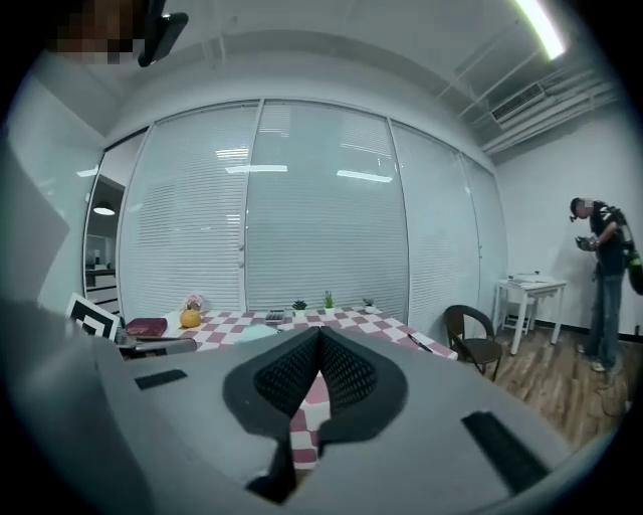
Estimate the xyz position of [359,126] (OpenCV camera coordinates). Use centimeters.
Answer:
(28.5, -103.6, 98.9)

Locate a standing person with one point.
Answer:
[604,283]

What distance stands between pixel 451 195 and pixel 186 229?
6.934ft

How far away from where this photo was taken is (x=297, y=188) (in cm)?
88.7

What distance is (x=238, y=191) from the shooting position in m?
0.814

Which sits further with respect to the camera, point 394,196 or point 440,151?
point 440,151

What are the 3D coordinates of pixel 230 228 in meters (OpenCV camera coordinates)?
(-0.540, -0.154, 0.798)

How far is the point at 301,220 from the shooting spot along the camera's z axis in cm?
88.3

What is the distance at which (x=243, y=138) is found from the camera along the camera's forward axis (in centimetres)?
83.5

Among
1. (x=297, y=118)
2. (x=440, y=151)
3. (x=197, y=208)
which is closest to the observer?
(x=197, y=208)

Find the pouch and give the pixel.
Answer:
(255, 332)

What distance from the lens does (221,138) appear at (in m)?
0.805

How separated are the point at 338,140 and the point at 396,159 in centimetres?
48.2

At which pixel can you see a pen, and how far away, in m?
(417,342), 0.425 m

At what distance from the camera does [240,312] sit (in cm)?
75.9

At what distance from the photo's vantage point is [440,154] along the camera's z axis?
114.5cm

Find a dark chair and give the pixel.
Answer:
(472, 341)

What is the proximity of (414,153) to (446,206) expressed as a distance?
1.792 ft

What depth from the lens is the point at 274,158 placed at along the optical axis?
86.6 centimetres

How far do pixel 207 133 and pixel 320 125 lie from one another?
0.863m

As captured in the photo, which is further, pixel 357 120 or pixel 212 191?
pixel 357 120

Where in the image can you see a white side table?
[532, 290]
